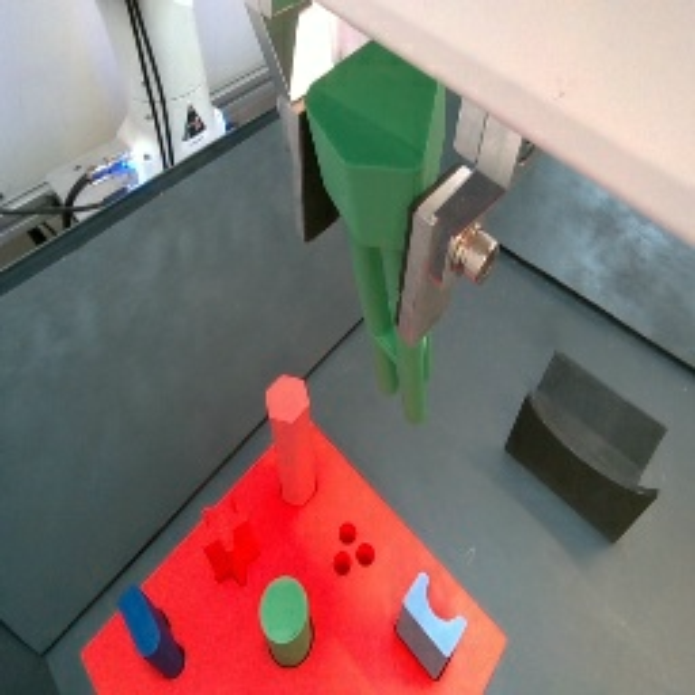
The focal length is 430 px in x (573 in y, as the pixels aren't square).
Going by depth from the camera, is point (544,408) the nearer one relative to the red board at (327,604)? No
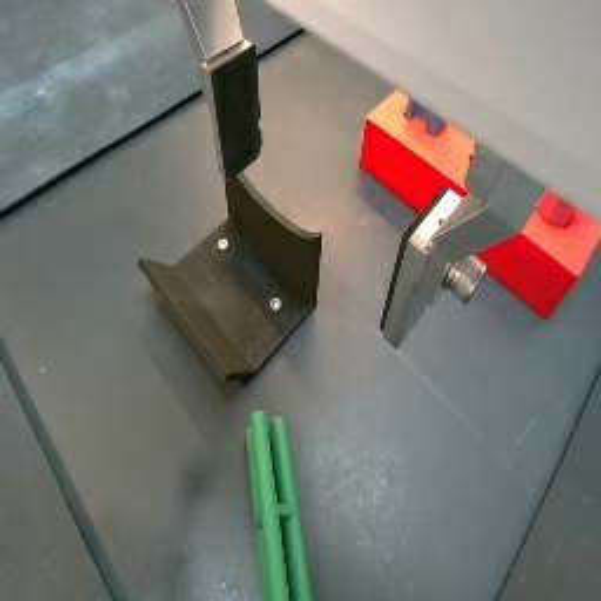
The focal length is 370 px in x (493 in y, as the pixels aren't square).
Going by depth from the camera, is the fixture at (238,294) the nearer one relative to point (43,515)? No
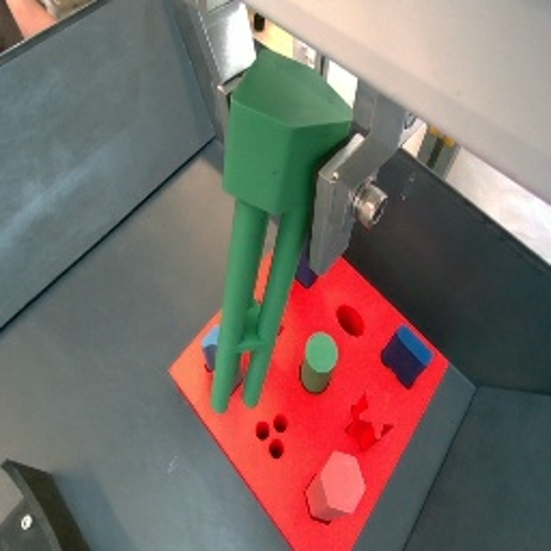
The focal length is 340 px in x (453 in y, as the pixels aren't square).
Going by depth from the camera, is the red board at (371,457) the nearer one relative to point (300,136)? No
